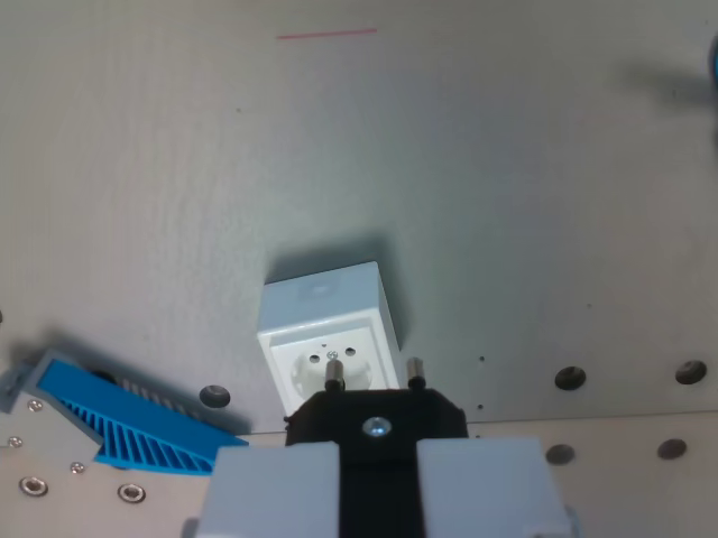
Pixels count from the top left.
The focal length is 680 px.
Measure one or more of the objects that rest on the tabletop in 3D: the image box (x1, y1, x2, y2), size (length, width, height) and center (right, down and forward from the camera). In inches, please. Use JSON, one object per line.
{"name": "white power socket", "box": [258, 262, 398, 415], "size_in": [2.5, 2.1, 2.0], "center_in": [-0.5, 1.3, 13.9]}

